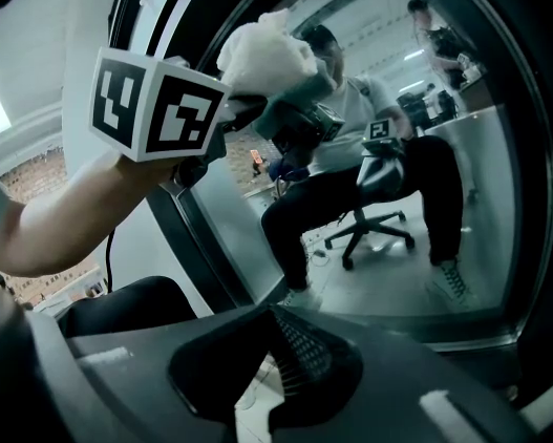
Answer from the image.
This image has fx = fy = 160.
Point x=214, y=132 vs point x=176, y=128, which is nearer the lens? Point x=176, y=128.
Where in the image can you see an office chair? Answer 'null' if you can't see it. x=362, y=224
